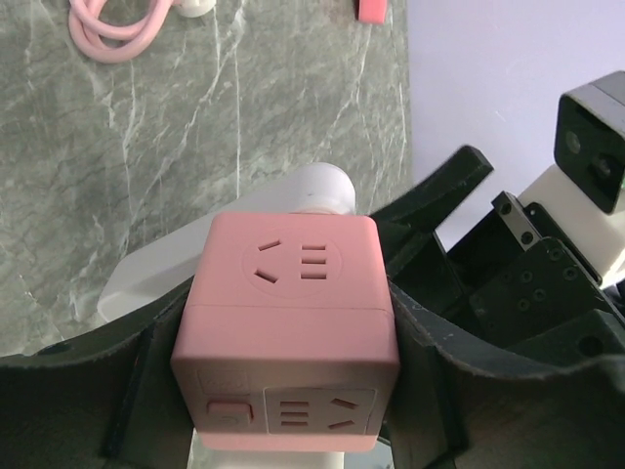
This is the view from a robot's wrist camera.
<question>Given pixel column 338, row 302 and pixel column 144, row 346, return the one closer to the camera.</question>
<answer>Pixel column 144, row 346</answer>
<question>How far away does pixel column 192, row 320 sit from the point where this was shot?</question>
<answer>~9.9 cm</answer>
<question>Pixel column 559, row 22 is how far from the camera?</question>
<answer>~51.1 cm</answer>
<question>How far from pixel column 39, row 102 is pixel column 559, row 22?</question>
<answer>~61.0 cm</answer>
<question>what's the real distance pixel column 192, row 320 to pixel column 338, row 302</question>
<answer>~3.9 cm</answer>
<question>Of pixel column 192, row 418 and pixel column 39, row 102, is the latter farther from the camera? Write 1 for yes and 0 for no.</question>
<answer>1</answer>
